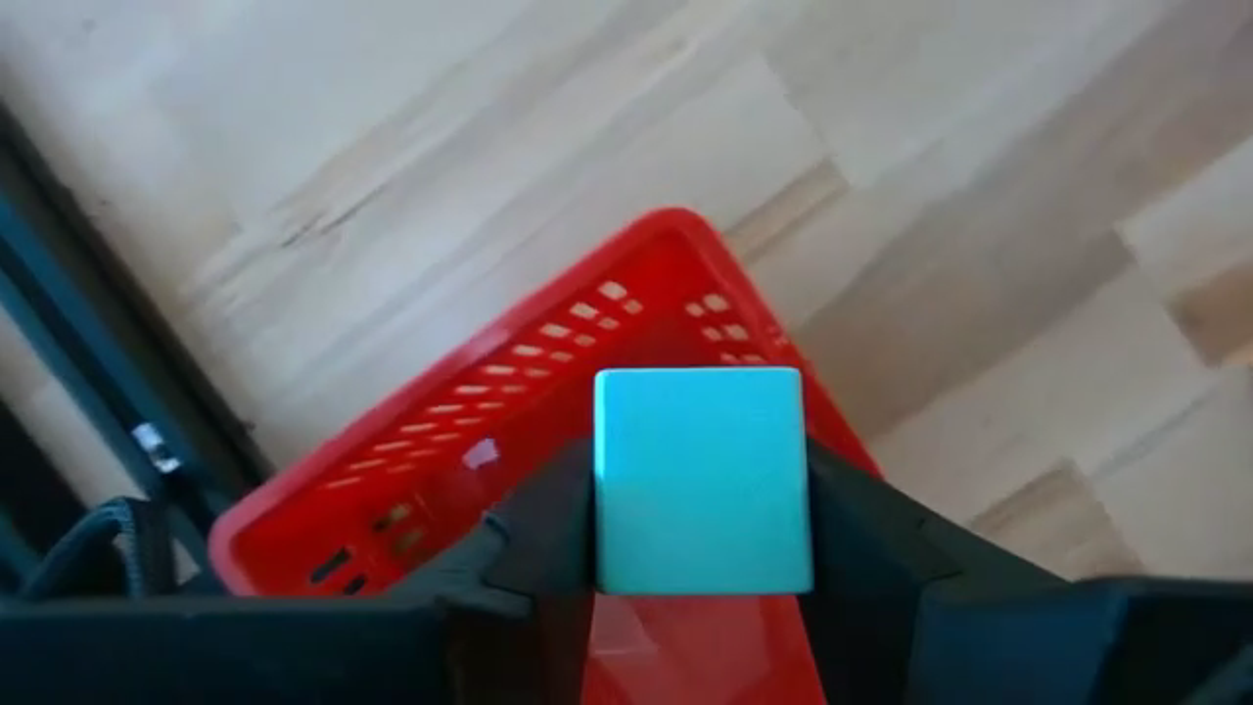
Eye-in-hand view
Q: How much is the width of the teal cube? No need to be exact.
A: 3 cm
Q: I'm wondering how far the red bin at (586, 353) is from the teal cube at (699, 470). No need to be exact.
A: 8 cm
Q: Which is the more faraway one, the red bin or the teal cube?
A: the red bin
